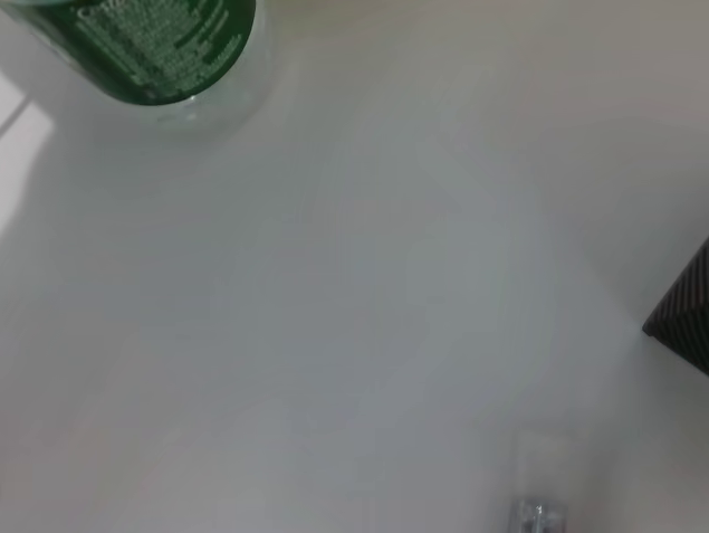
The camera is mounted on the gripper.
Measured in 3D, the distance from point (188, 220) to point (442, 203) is 8.3 cm.
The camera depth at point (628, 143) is 20.5 cm.
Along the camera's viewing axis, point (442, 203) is 21.0 cm out.
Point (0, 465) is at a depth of 21.7 cm.
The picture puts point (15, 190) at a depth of 23.6 cm.
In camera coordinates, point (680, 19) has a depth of 21.0 cm.
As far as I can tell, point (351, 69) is 22.4 cm from the camera.
